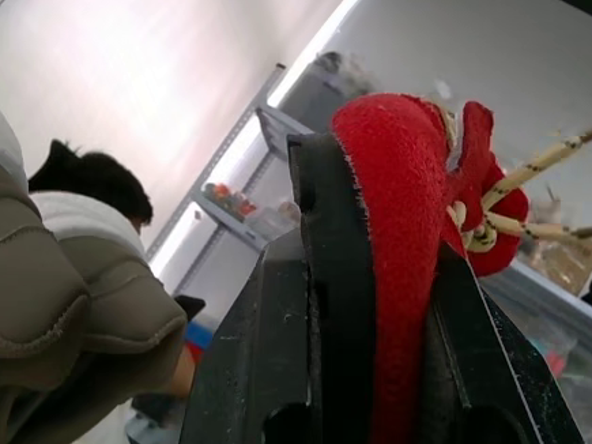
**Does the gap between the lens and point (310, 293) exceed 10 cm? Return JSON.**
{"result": false}

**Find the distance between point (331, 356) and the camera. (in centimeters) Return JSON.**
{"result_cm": 6.8}

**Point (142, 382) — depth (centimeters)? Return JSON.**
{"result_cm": 19.8}

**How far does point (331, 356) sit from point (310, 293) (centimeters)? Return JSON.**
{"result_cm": 0.8}

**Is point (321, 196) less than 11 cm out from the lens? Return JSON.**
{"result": true}

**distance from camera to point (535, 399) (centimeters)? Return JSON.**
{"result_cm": 6.2}

